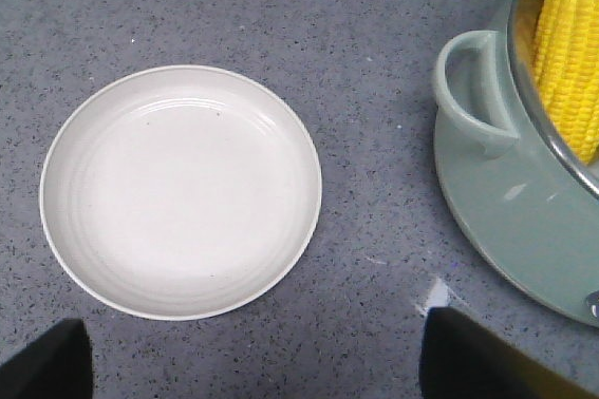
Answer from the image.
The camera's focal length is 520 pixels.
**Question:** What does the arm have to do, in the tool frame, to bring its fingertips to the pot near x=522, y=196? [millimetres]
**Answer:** right by 150mm / down by 25mm / forward by 172mm

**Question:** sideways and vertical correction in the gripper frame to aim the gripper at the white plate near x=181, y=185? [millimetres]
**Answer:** left by 50mm / down by 48mm

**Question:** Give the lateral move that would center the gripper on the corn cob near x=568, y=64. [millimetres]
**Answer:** right by 177mm

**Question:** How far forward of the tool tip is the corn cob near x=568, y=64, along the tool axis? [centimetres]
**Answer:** 20.0cm

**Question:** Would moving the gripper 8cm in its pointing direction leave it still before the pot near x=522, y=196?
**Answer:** yes

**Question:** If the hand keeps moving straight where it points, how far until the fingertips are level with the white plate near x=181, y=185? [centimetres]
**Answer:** 26.6cm

